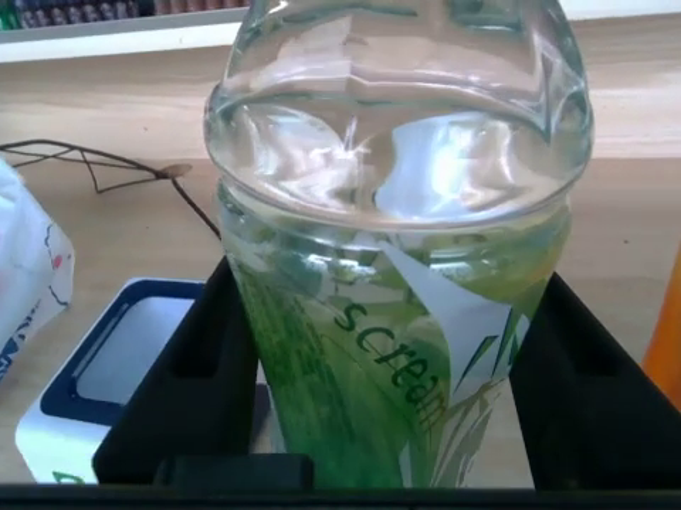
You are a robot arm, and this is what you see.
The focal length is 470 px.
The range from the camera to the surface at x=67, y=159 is 672 millimetres.
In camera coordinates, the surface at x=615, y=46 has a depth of 430 millimetres.
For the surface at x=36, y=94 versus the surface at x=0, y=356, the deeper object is the surface at x=36, y=94.
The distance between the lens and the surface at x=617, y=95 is 457 millimetres.
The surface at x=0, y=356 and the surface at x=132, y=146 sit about 428 millimetres from each other.
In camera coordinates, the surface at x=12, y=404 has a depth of 316 millimetres.
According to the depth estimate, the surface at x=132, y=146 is 662 millimetres from the camera.
